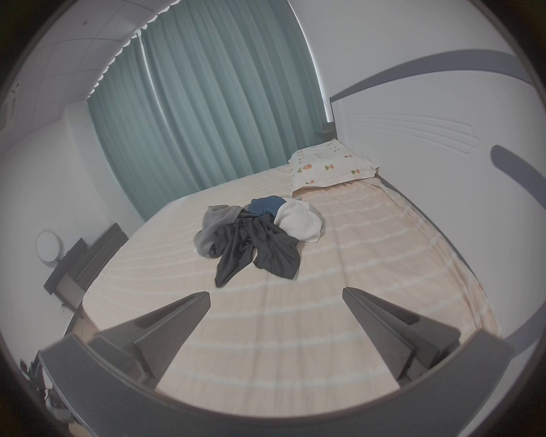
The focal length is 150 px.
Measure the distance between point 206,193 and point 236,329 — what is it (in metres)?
1.262

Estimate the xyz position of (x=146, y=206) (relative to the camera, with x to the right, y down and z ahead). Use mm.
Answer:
(-2190, -209, 2075)

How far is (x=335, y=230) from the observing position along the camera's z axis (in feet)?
1.467

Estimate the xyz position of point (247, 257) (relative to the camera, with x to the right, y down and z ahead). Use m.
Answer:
(-0.079, 0.123, 0.459)

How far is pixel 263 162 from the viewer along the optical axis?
1.571m

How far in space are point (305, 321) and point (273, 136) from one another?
5.131ft

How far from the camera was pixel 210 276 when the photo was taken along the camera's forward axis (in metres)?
0.447

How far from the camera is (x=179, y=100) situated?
1.171 m

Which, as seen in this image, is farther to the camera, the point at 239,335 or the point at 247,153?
the point at 247,153

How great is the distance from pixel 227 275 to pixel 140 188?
256.5 cm

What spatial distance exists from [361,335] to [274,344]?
166mm

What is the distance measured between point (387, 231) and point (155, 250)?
1092 mm

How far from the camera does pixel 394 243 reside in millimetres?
328

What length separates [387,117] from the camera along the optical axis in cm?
37.8

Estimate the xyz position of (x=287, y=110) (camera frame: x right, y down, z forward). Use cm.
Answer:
(14.5, -107.3, 125.9)

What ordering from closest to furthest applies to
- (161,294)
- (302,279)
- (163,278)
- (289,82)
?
1. (302,279)
2. (161,294)
3. (163,278)
4. (289,82)

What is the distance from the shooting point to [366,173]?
0.603 meters

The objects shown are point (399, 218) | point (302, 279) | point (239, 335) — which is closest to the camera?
point (239, 335)

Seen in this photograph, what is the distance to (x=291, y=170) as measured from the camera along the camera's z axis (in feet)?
3.327

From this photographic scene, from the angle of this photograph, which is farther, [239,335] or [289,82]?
[289,82]

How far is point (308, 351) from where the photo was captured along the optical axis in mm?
209

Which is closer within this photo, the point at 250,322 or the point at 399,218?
the point at 250,322

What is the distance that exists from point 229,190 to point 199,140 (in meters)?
0.872
